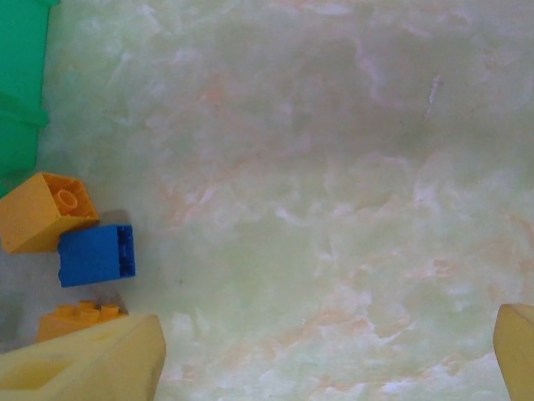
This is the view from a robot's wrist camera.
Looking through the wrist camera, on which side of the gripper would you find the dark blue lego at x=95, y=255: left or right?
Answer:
Left
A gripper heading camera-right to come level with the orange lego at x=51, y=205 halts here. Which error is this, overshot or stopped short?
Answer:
Overshot
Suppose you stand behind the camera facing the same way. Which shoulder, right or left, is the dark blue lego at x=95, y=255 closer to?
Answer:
Left
